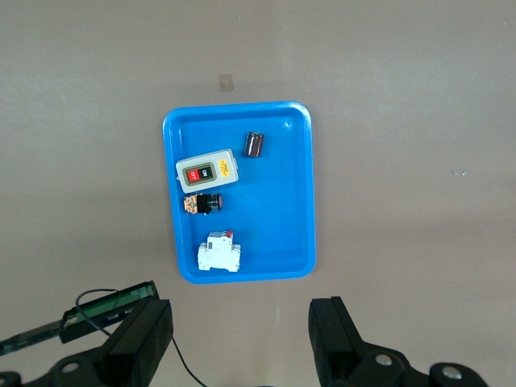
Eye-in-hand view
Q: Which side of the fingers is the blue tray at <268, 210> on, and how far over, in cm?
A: right: 2.4 centimeters
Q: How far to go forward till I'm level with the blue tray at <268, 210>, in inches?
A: 17.5 inches
